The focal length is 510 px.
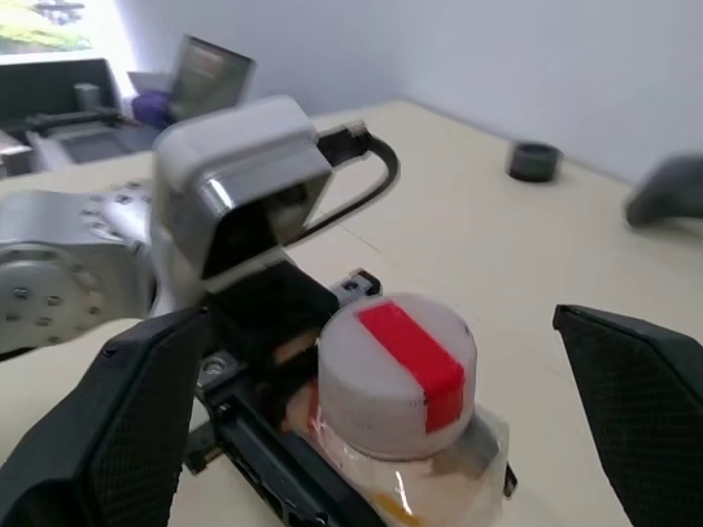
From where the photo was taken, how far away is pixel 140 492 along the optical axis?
0.220 ft

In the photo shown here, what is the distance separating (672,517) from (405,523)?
65 mm

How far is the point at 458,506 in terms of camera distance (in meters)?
0.124

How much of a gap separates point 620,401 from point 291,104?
112 millimetres

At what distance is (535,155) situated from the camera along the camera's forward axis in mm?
624

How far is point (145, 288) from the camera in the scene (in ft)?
0.709

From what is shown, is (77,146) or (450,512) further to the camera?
(77,146)

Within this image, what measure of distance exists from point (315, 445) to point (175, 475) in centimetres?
6.0

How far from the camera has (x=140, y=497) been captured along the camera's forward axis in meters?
0.067

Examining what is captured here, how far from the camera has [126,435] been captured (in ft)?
0.210

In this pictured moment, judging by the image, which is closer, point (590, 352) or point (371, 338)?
point (590, 352)

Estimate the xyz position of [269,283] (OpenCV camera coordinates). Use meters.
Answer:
(-0.031, 0.008, 0.187)

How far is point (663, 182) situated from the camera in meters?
0.478

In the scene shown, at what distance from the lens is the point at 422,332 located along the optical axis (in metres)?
0.129

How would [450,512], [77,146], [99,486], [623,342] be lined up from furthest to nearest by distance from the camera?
[77,146] → [450,512] → [623,342] → [99,486]

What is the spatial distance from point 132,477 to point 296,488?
0.226 ft

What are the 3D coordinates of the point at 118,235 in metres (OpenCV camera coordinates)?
(-0.098, -0.011, 0.209)

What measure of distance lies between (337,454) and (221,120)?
0.308ft

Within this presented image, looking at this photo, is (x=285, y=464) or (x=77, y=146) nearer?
(x=285, y=464)

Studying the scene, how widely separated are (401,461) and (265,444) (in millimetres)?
39

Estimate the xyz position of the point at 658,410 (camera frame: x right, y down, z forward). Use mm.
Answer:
(44, 21, 74)

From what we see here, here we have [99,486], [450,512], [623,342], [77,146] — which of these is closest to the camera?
[99,486]

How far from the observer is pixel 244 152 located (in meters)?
0.135
